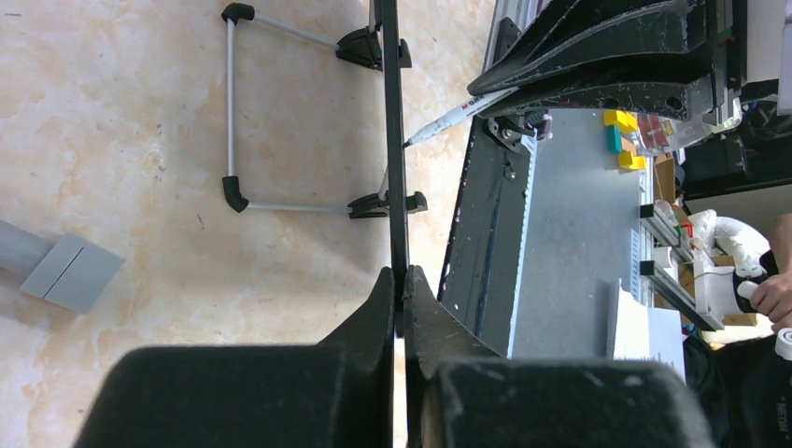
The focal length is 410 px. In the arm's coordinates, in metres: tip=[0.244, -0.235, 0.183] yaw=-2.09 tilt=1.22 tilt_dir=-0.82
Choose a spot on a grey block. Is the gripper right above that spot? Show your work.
Grey block: at (62, 256)
Where the gripper would land: (246, 297)
Offset right in the image ≈ -0.102 m
Offset up in the image ≈ 0.014 m
Image right, in the arm's axes = (cos(yaw), sin(yaw)) = (cos(-2.09), sin(-2.09)) = (-0.496, -0.868)
Image up, in the arm's axes = (-sin(yaw), cos(yaw)) = (0.868, -0.496)
Move = offset right × image right + offset up × image up = -0.102 × (-0.496, -0.868) + 0.014 × (0.868, -0.496) = (0.063, 0.082) m
Goal = tip + move = (0.244, -0.235) + (0.063, 0.082) = (0.307, -0.153) m
Distance to move = √(0.063² + 0.082²) = 0.103 m
Lined up (within 0.02 m)? 0.103 ≥ 0.02, so no
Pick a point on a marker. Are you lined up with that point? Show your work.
Marker: at (482, 102)
Where the gripper would land: (246, 297)
Offset right in the image ≈ 0.087 m
Offset up in the image ≈ 0.118 m
Image right, in the arm's axes = (cos(yaw), sin(yaw)) = (cos(-2.09), sin(-2.09)) = (-0.496, -0.868)
Image up, in the arm's axes = (-sin(yaw), cos(yaw)) = (0.868, -0.496)
Move = offset right × image right + offset up × image up = 0.087 × (-0.496, -0.868) + 0.118 × (0.868, -0.496) = (0.059, -0.134) m
Goal = tip + move = (0.244, -0.235) + (0.059, -0.134) = (0.303, -0.369) m
Distance to move = √(0.059² + (-0.134)²) = 0.146 m
Lined up (within 0.02 m)? 0.146 ≥ 0.02, so no
